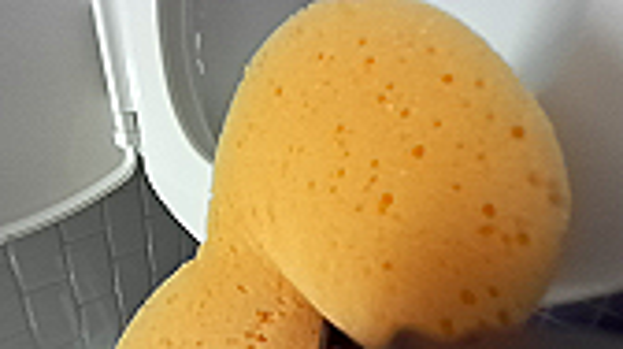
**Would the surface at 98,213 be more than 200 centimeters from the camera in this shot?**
nope

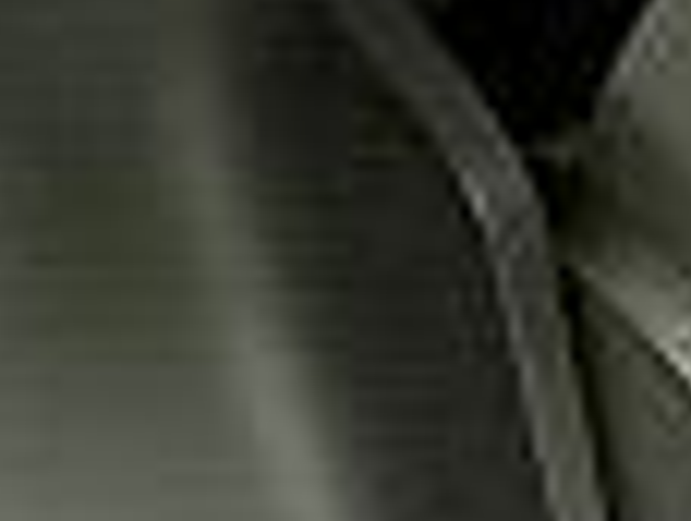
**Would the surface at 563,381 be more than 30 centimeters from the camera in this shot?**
nope

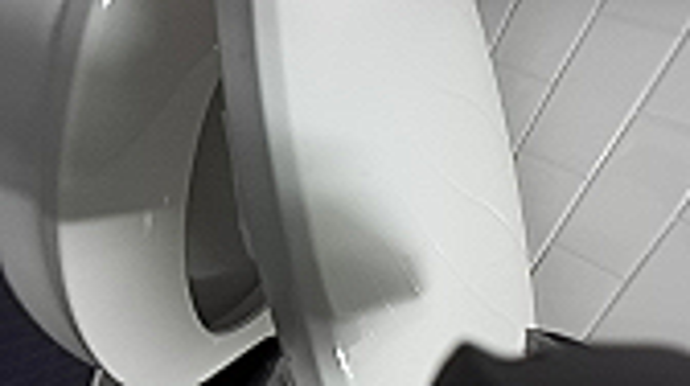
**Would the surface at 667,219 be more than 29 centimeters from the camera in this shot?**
yep

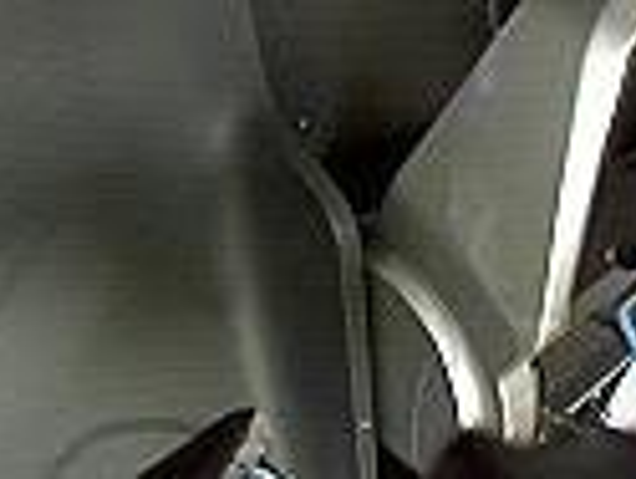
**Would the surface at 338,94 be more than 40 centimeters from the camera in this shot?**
nope

